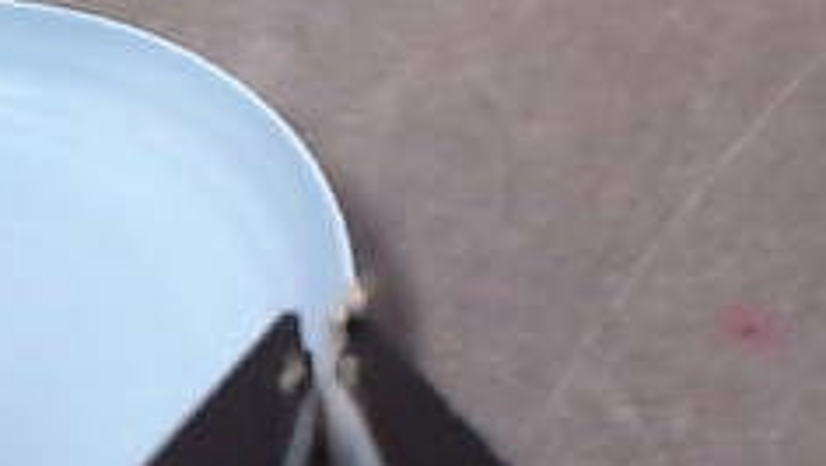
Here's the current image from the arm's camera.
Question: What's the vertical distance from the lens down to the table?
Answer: 21.4 cm

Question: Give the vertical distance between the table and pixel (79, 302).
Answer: 0.0 cm

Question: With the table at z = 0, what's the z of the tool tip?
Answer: 11.5 cm

